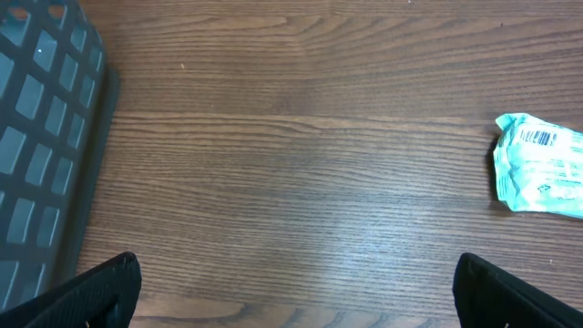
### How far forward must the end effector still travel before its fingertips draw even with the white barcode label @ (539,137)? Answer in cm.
14.4 cm

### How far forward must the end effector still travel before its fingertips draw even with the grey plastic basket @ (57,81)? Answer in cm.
13.6 cm

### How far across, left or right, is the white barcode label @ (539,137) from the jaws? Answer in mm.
Right: 192 mm

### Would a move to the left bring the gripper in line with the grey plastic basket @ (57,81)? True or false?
True

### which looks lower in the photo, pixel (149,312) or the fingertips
Pixel (149,312)

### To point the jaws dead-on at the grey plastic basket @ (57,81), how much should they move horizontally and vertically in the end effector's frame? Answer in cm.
Left: 16.2 cm, up: 3.5 cm

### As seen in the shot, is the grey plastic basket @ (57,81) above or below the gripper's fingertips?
Above

